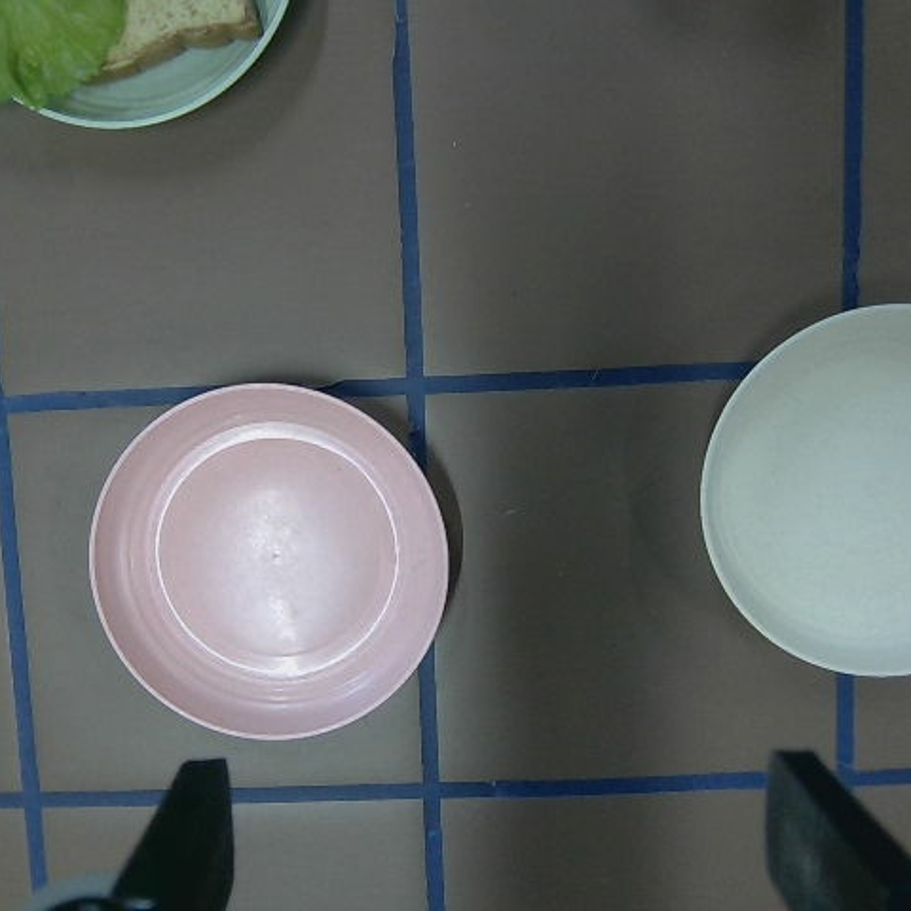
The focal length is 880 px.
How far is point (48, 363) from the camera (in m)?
0.509
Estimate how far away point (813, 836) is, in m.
0.130
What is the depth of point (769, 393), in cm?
48.0
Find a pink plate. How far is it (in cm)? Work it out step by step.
Pixel: (270, 551)
Endpoints: (140, 434), (395, 689)
Size in the image = sqrt((395 - 140)^2 + (689 - 434)^2) = 361 px
Actual size: about 20.5 cm
Distance = focal length * actual size / size in the image = 880 * 20.5 / 361 = 50.0 cm
